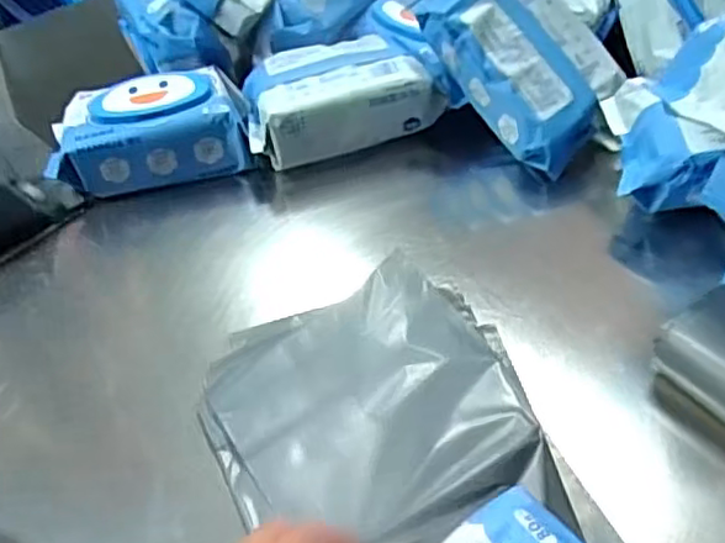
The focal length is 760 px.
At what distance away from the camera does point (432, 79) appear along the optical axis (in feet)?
2.284

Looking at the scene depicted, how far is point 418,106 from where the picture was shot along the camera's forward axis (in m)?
0.698

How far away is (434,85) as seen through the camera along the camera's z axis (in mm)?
703

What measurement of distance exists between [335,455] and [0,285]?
360mm

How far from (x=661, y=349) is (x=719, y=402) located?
48 millimetres

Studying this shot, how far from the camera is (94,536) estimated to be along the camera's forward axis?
47.5 centimetres

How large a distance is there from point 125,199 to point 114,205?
13 mm

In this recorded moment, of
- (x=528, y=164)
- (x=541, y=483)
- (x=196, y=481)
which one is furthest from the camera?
(x=528, y=164)

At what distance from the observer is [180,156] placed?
697 millimetres

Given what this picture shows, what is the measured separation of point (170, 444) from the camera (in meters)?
0.514

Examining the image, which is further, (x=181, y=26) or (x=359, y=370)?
(x=181, y=26)

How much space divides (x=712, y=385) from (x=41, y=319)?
0.508 metres

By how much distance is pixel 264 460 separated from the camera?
0.492m

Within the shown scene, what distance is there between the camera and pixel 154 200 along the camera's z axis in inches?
28.80

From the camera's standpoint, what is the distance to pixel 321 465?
1.587 ft

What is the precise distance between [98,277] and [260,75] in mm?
238

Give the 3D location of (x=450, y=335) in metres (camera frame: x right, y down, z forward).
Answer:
(0.060, 0.043, 0.510)

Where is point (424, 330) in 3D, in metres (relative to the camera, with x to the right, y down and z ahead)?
(0.043, 0.040, 0.522)

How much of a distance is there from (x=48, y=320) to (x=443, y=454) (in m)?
0.364

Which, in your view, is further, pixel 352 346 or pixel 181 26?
pixel 181 26

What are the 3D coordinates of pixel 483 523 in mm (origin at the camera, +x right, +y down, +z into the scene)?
(62, 129, 386)

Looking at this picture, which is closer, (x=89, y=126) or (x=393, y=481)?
(x=393, y=481)

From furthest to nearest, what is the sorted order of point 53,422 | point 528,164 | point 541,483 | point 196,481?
point 528,164 → point 53,422 → point 196,481 → point 541,483
